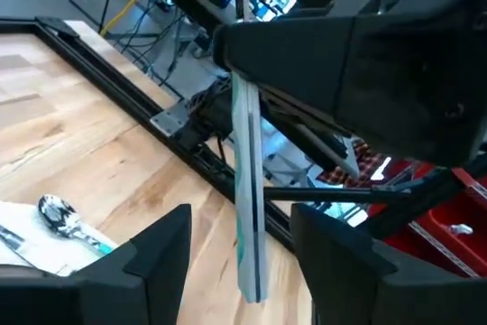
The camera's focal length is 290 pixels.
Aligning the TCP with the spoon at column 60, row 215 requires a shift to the left.
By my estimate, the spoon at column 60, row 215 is 33.4cm from the camera.
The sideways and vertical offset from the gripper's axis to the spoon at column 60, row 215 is 18.8cm left and 11.3cm down.
